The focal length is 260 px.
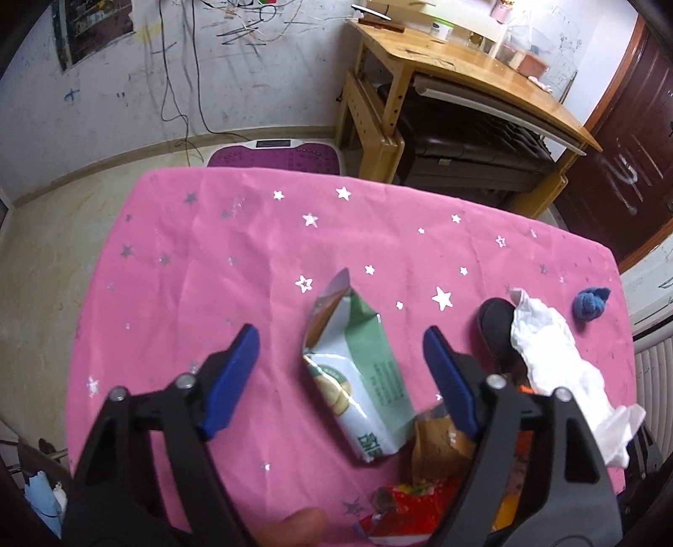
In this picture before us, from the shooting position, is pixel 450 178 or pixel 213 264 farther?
pixel 450 178

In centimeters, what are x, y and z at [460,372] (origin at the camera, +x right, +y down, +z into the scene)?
(4.2, 3.7, 7.9)

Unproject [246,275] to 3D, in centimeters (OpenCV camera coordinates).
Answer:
(-5.4, 0.6, 14.3)

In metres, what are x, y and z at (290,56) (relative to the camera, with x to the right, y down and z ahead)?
(-0.227, -0.960, 0.887)

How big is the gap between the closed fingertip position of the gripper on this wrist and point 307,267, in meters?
0.044

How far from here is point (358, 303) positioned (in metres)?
0.115

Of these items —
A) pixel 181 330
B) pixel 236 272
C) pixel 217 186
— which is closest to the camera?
pixel 181 330

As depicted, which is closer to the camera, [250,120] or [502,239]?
[502,239]

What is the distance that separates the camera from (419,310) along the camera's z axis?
0.485 feet

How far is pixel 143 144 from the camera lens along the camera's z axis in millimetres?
1053

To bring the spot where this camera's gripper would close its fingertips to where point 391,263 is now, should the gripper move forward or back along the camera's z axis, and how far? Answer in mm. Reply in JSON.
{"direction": "forward", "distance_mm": 29}

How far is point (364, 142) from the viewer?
2.762ft

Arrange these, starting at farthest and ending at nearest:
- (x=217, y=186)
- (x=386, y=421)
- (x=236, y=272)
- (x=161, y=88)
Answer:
(x=161, y=88)
(x=217, y=186)
(x=236, y=272)
(x=386, y=421)

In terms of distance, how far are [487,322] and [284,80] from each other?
1.324 meters

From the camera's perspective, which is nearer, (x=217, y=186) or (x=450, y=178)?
(x=217, y=186)

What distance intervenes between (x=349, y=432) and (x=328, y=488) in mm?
39

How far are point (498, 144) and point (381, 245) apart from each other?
3.198ft

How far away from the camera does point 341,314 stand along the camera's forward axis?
0.110 metres

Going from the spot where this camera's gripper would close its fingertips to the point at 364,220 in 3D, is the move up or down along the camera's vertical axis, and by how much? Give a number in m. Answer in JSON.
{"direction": "up", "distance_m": 0.065}

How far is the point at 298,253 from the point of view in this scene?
0.154m

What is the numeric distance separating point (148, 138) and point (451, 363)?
165.0 centimetres

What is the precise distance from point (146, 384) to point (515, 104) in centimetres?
99.1

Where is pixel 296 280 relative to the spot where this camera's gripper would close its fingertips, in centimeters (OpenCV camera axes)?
(-2.5, -2.6, 1.6)

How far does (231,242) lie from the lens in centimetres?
15.1

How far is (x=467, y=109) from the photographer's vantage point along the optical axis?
34.71 inches

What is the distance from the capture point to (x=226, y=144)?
1.188m

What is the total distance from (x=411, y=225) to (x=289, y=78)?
1.235 metres
